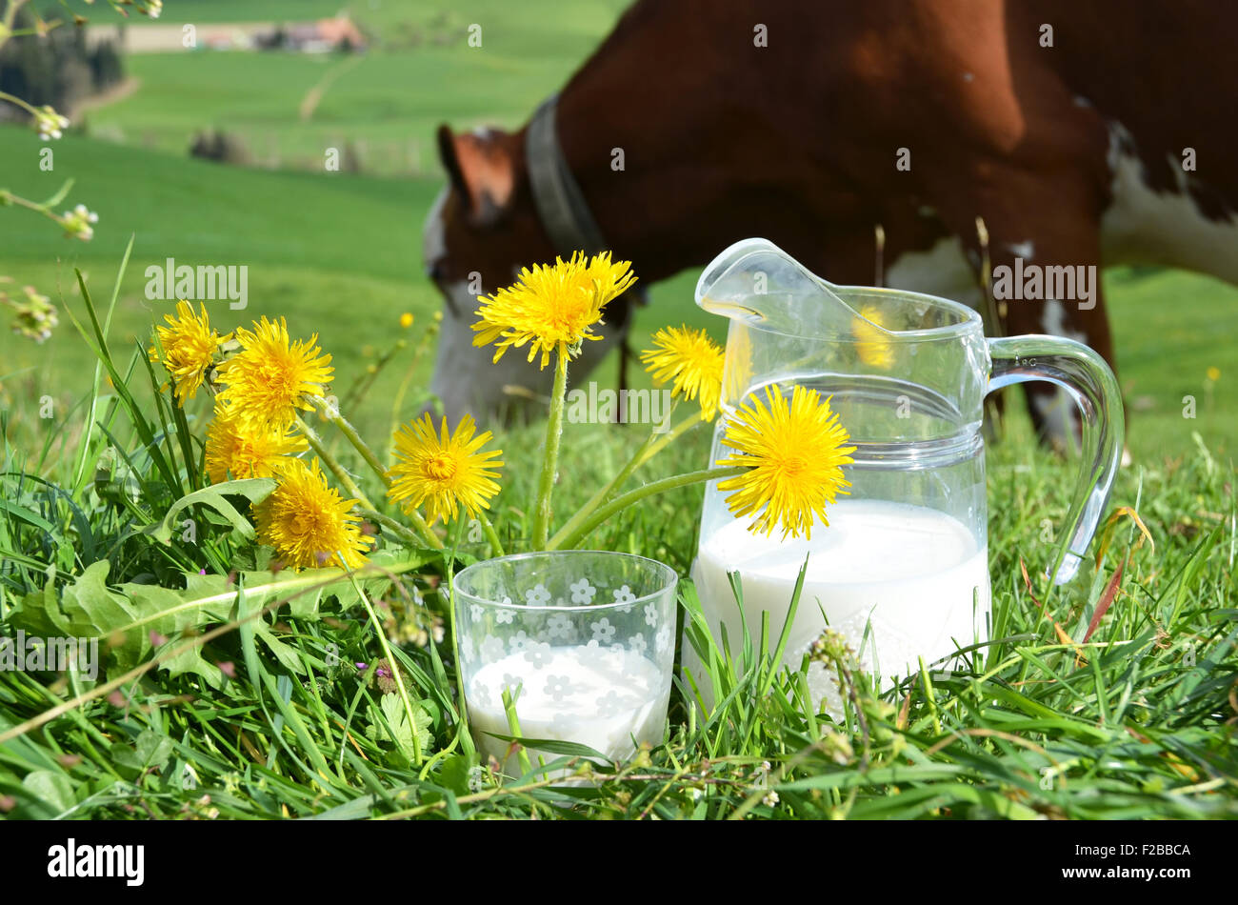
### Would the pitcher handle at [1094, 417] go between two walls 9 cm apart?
Yes

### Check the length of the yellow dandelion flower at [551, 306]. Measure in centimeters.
It's about 5.4 cm long.

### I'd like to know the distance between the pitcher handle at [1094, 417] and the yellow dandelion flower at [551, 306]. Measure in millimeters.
Around 198 mm.

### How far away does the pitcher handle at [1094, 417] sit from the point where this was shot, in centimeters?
Roughly 55.7 cm from the viewpoint.

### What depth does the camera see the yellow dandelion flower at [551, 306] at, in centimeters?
It's about 49.9 cm away.

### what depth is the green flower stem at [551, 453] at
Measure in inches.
Depth: 20.9 in.

